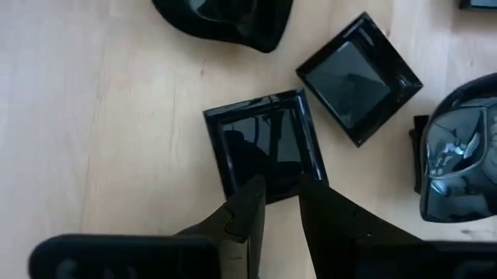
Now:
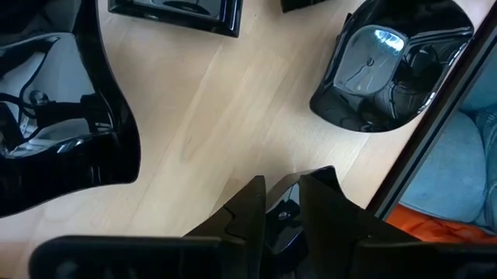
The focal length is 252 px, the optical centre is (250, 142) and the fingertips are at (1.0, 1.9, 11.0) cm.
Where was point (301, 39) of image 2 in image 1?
[379, 150]
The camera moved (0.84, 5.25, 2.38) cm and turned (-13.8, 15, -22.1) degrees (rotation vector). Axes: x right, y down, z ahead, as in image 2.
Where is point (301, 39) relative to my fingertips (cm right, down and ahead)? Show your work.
In image 1: (379, 150)
Lens distortion: small
With the camera's turn undone = (379, 150) rotated by (13.8, -15, 22.1) degrees = (305, 124)
Shift in y = 124 - 39 = 85 px
Pixels from centre = 124 - 142 = -18 px
Depth = (focal length × move down - pixels from centre × move ahead) / shift = (252 × 5.25 - (-18) × 2.38) / 85 = (1323 - (-42.84)) / 85 = 1365.84 / 85 = 16.1 cm
Right of the camera = (x - centre x) × depth / focal length = (301 - 250) × 16.1 / 252 = 3.3 cm
Down from the camera = (y - centre y) × depth / focal length = (39 - 142) × 16.1 / 252 = -6.6 cm
Offset = (right, down, depth) - fingertips = (3.3, -6.6, 16.1) - (1.0, 1.9, 11.0) = (2.3, -8.5, 5.1) cm
If I closed now, would that point be between the fingertips? no
